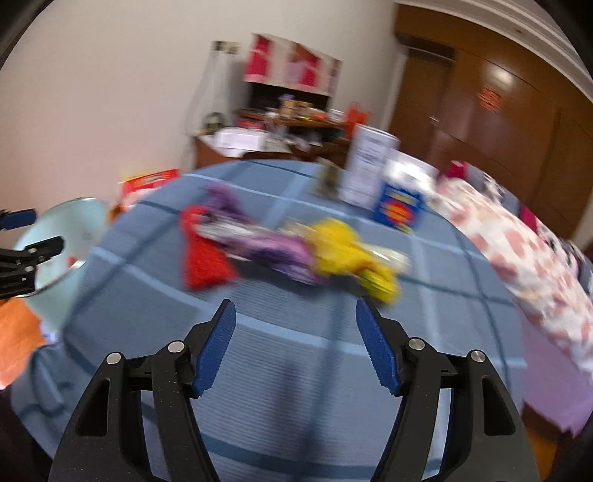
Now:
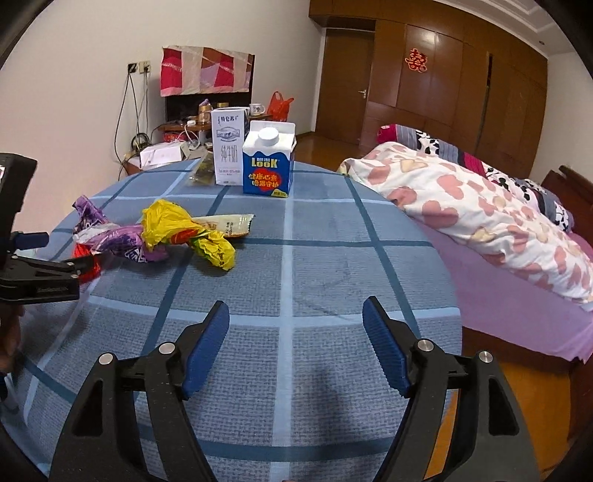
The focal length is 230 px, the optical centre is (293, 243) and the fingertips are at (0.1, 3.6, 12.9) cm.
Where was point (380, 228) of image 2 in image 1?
[484, 284]
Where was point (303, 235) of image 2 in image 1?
[436, 281]
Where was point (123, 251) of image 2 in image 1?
[272, 263]
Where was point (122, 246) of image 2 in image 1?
[278, 259]
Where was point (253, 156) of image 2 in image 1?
[394, 188]
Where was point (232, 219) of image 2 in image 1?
[389, 254]
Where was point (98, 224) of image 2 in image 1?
[239, 222]
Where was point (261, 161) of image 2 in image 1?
[399, 195]
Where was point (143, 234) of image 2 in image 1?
[318, 255]
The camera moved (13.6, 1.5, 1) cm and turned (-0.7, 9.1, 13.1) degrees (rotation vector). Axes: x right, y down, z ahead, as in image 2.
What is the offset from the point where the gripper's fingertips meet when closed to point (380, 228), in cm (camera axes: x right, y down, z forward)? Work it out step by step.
Same point in image 1: (484, 284)
Lens distortion: too large to triangulate
Depth ≈ 28.9 cm
Right of the camera ≈ 11.7 cm
Down from the camera ≈ -2.0 cm
Offset = (right, down, depth) - fingertips = (11.7, -2.0, 28.9) - (0.1, 3.6, 12.9) = (11.6, -5.6, 16.0) cm
Would closing now pinch that exact spot? no
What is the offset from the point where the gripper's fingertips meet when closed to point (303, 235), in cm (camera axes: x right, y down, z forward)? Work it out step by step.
Same point in image 1: (436, 281)
Lens distortion: too large to triangulate
Depth ≈ 27.2 cm
Right of the camera = (x - centre x) · depth / focal length = (303 - 293) · 27.2 / 230 = 1.2 cm
Down from the camera = (y - centre y) · depth / focal length = (235 - 243) · 27.2 / 230 = -0.9 cm
Offset = (right, down, depth) - fingertips = (1.2, -0.9, 27.2) - (0.1, 3.6, 12.9) = (1.1, -4.5, 14.3) cm
Would closing now pinch that exact spot? no
